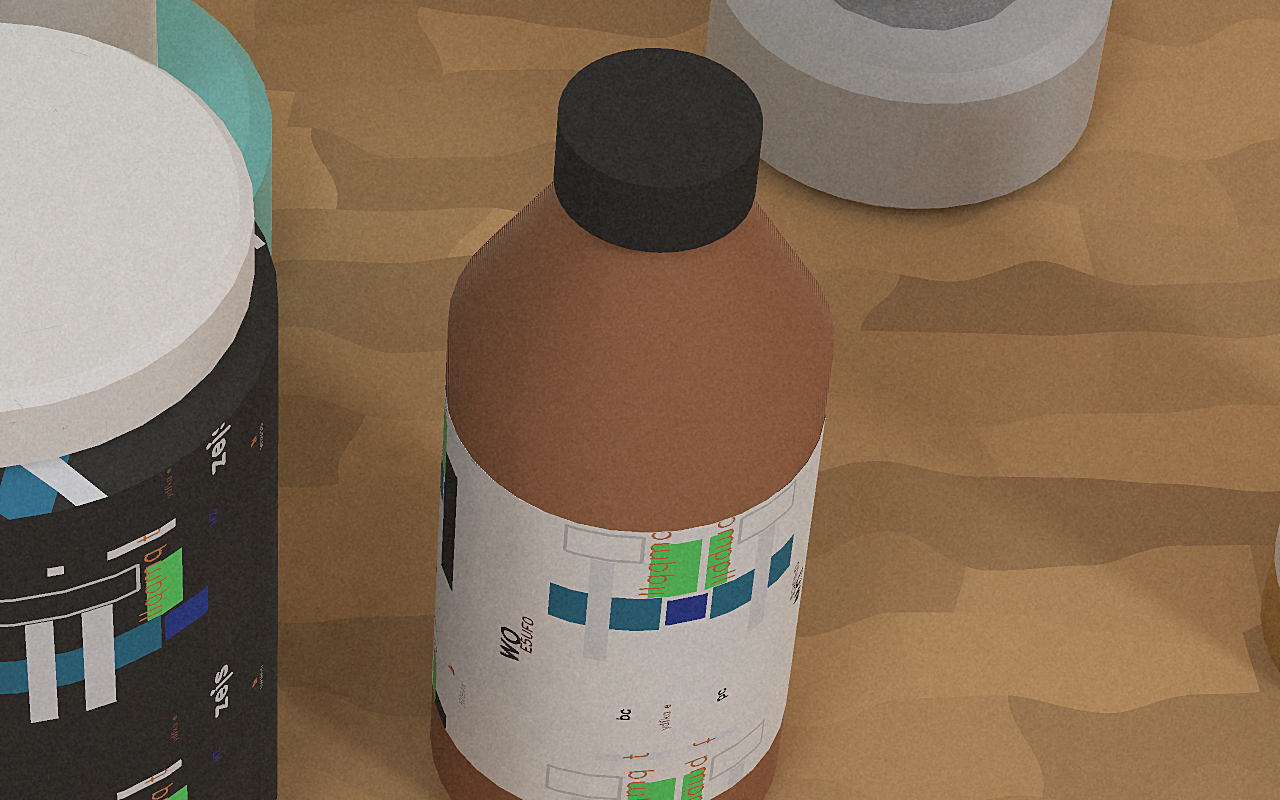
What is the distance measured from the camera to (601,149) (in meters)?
0.614

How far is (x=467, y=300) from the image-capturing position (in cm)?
64.5

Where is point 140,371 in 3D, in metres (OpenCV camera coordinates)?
(-0.069, -0.004, 0.584)

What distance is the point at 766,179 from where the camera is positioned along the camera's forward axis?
2.690ft

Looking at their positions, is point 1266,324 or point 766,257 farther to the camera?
point 1266,324

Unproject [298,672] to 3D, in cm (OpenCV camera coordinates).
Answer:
(-5.8, 4.7, 72.8)

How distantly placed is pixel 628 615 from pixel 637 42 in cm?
21.7

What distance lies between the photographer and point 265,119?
775mm

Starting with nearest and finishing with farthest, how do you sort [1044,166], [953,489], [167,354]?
[167,354]
[953,489]
[1044,166]

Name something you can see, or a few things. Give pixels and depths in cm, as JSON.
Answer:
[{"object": "bottle", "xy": [628, 459], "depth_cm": 63.0}]

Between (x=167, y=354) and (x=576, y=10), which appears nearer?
(x=167, y=354)

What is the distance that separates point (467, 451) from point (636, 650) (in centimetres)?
4.2

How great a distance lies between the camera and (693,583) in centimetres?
65.1

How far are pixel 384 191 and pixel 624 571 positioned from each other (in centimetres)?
18.3

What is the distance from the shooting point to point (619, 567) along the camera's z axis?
25.45 inches

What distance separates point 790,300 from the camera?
2.096 feet

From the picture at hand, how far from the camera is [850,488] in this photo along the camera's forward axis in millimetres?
765
